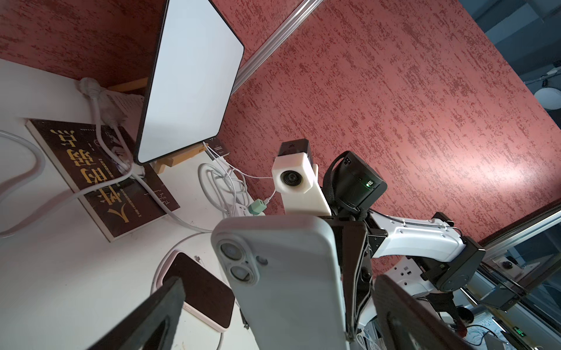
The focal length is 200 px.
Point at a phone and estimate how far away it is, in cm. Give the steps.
Location: (209, 297)
Opposite edges: (163, 264), (231, 316)
Apparent size = √((231 - 163)² + (316 - 264)²) = 86 px
True size ≈ 15.6 cm
Depth = focal length × true size / apparent size = 200 × 15.6 / 86 = 36.3 cm
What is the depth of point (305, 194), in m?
0.200
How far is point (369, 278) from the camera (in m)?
0.183
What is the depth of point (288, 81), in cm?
76.7
